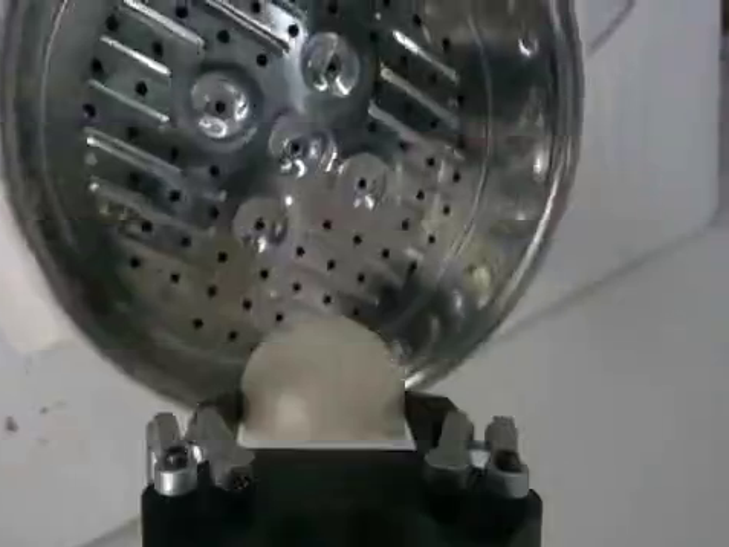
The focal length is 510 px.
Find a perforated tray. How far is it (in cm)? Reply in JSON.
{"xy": [295, 168], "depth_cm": 31.9}
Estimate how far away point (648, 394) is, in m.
0.473
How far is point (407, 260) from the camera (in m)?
0.352
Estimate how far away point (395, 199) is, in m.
0.340
